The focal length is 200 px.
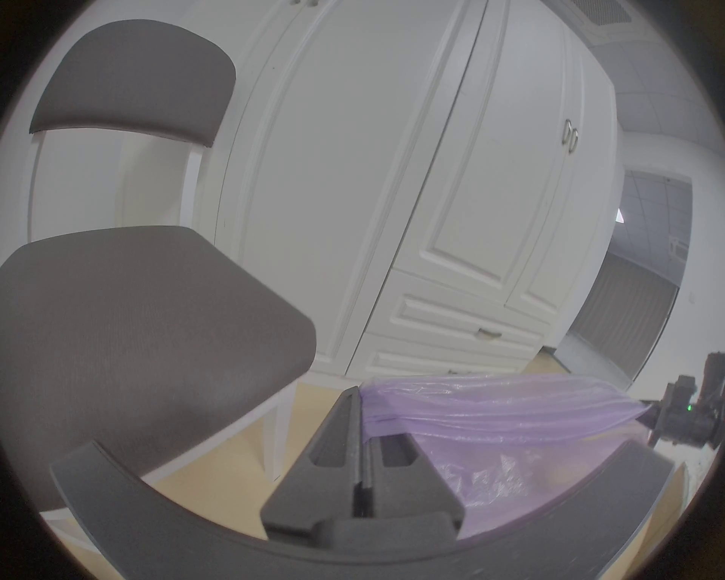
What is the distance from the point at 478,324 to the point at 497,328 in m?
0.089

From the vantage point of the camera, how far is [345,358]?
1.779 feet

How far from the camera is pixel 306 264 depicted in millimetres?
414

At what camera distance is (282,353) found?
0.415 ft

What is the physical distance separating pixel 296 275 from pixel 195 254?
0.771 ft

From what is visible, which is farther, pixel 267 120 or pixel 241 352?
pixel 267 120

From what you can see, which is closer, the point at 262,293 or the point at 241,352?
the point at 241,352

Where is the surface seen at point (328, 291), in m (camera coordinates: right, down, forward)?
(-0.078, 0.001, 0.447)

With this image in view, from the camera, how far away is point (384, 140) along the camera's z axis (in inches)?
12.67

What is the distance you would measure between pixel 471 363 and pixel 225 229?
829mm

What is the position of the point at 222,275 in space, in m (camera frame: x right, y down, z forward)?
(-0.150, -0.017, 0.183)

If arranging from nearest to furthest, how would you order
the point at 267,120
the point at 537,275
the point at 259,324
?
the point at 259,324, the point at 267,120, the point at 537,275

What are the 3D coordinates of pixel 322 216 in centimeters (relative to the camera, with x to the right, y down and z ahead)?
(-8.0, -15.0, 37.6)

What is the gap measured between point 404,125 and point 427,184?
130 millimetres

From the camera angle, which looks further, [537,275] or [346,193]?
[537,275]

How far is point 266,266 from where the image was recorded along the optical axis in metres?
0.407

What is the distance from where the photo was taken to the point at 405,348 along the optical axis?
54.6 cm

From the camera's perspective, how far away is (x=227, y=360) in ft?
0.327

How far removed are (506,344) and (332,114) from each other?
84.5cm

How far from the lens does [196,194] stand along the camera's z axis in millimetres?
316

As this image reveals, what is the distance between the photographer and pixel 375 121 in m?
0.304

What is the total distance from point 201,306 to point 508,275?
65.9 cm

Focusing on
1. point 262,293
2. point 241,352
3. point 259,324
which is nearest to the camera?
point 241,352
